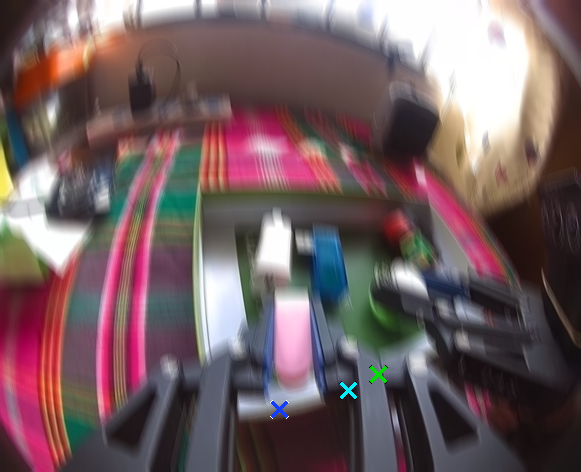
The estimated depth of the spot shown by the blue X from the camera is 7.6 centimeters.
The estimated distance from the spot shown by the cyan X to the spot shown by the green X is 1.3 centimeters.
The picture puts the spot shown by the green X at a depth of 6.3 centimeters.
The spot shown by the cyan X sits 6.6 centimeters from the camera.
